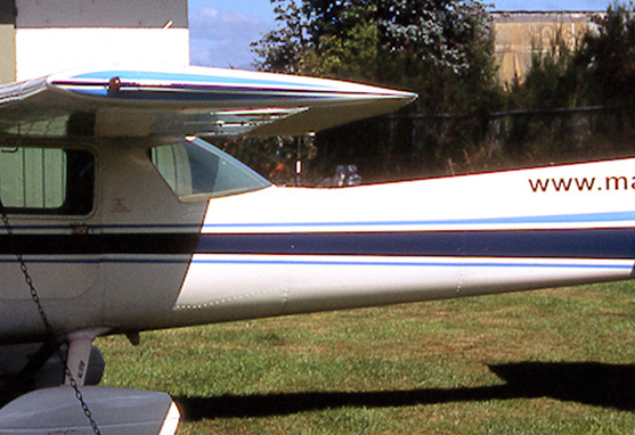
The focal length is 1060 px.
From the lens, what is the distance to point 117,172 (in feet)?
19.8

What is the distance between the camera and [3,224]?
5846mm

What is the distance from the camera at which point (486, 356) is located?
29.0ft

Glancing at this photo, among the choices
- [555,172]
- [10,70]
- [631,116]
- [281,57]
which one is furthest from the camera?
[281,57]

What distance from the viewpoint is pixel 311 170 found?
16030mm

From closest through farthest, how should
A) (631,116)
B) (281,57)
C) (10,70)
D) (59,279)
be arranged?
(59,279) < (10,70) < (631,116) < (281,57)

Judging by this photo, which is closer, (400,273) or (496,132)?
(400,273)

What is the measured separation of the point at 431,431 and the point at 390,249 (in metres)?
1.16

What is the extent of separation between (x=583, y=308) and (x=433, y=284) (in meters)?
4.75

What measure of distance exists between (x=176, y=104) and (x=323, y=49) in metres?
26.9

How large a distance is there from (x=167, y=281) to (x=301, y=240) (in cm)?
87

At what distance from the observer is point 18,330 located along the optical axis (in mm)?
6001

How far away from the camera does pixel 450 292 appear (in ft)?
22.5

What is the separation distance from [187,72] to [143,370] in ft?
14.1

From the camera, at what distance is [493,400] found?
7418 mm

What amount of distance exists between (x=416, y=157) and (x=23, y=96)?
11.8 meters

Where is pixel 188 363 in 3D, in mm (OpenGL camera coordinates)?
(-1040, -1182, -8461)

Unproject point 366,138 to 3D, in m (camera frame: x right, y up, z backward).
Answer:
(0.72, 1.18, -15.88)

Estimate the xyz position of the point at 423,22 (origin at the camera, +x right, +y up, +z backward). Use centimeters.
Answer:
(338, 628, -3451)

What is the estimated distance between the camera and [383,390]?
303 inches

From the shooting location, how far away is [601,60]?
15.4 meters

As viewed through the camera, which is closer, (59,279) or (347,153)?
(59,279)

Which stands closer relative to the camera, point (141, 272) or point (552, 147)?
point (141, 272)
